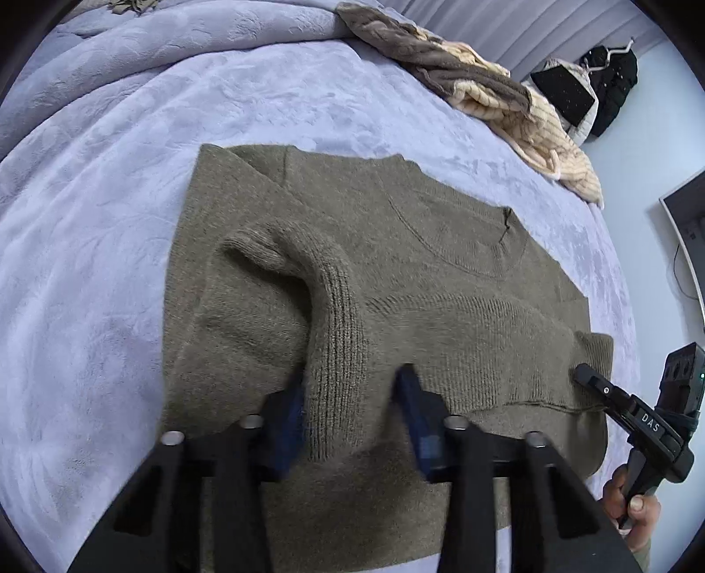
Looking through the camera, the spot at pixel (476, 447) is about 0.063 metres away.
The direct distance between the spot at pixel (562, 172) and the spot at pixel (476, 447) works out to 0.655 metres.
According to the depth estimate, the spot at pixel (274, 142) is 0.177 metres from the camera.
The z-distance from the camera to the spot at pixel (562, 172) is 0.428 metres.
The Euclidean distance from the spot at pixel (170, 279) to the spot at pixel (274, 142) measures 0.131 metres.
